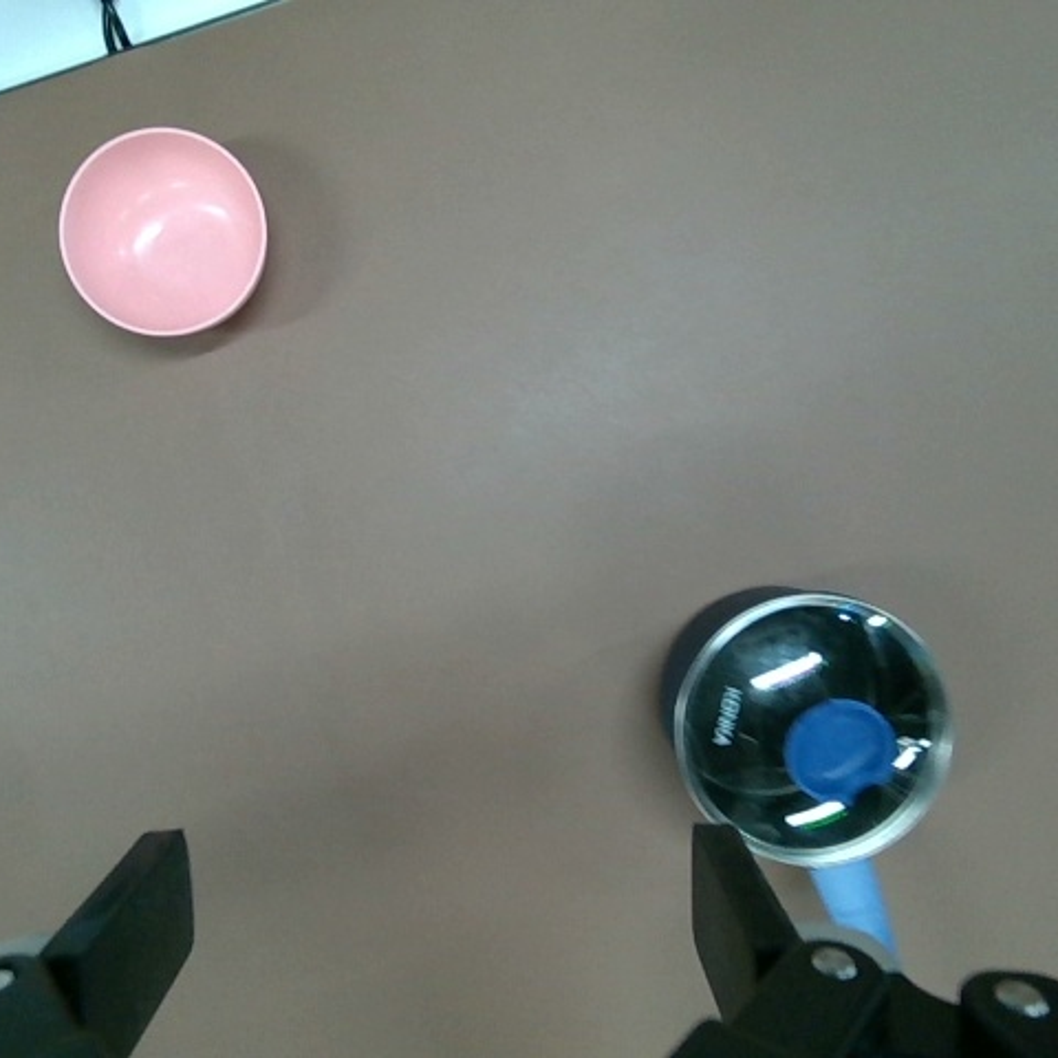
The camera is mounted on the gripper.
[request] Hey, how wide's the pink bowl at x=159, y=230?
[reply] Approx. 5.4 inches.
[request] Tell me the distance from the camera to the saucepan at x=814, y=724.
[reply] Approx. 20.2 inches.
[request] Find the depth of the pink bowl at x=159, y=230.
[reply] Approx. 23.6 inches.
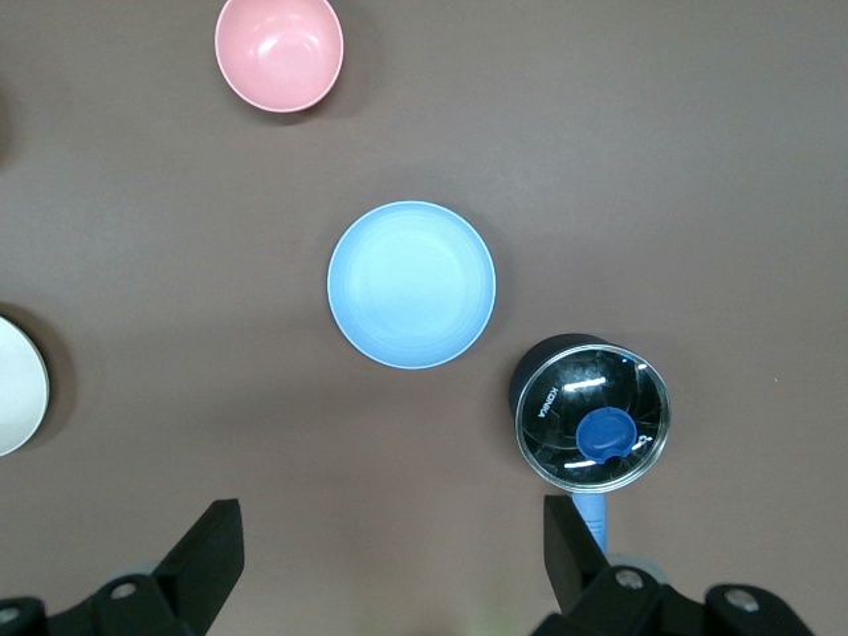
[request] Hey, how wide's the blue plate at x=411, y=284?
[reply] Approx. 7.9 inches.
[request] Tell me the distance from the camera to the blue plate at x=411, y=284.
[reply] Approx. 24.6 inches.
